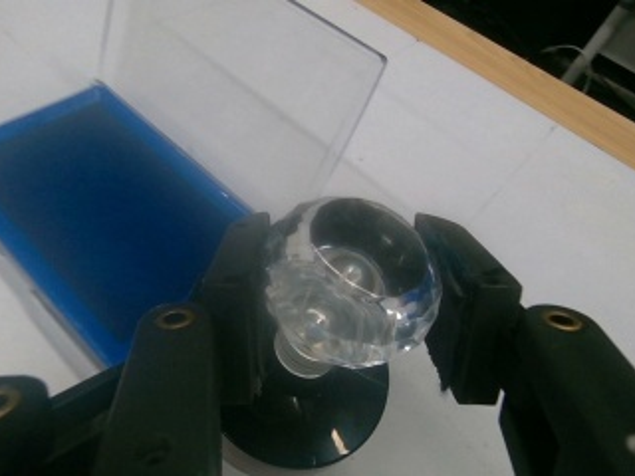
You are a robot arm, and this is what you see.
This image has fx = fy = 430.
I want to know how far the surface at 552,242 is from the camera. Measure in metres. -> Roughly 0.24 m.
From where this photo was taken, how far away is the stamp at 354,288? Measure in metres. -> Roughly 0.08 m.
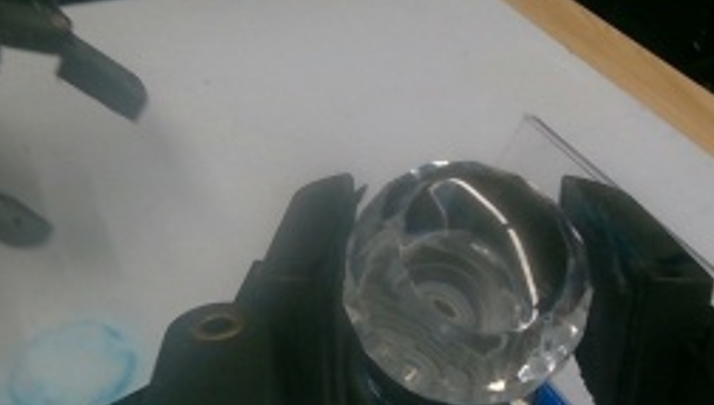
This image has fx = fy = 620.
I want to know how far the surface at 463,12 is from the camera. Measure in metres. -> Roughly 0.51 m.
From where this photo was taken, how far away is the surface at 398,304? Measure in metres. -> Roughly 0.09 m.
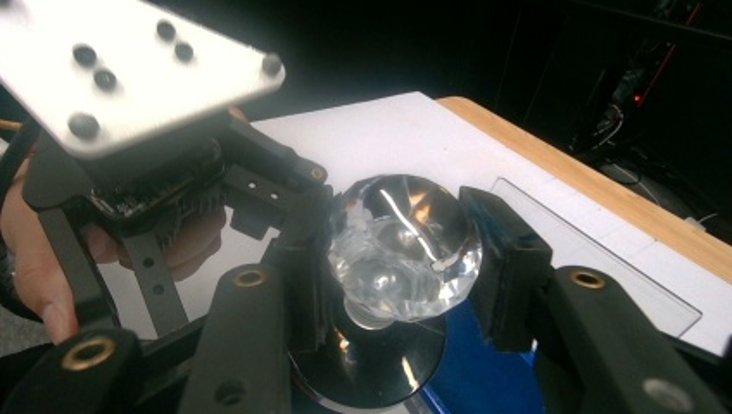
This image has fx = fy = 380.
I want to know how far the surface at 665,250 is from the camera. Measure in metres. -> Roughly 0.36 m.
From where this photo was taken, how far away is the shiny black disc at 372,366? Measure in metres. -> Roughly 0.11 m.
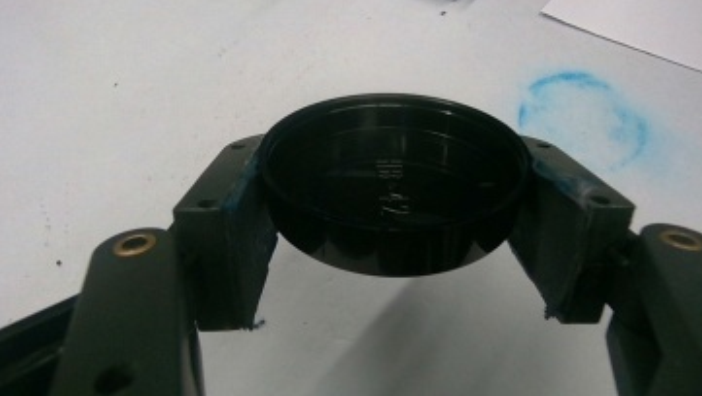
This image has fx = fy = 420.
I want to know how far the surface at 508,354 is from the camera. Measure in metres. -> Roughly 0.13 m.
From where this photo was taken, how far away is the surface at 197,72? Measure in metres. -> Roughly 0.21 m.
